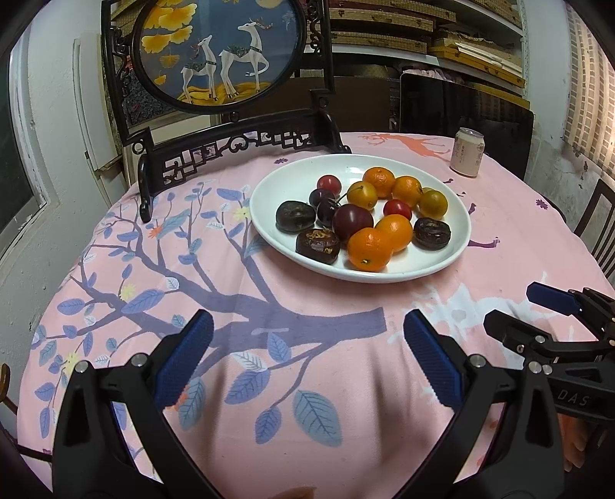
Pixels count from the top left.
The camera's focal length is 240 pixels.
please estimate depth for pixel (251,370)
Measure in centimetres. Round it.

Approximately 15 centimetres.

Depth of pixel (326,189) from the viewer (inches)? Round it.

11 inches.

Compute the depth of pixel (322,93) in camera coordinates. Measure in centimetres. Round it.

Estimated at 39 centimetres.

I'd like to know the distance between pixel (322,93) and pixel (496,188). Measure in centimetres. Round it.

Around 39 centimetres, point to point.

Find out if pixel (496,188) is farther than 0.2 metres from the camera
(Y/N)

Y

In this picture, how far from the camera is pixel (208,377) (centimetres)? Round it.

Estimated at 14 centimetres.

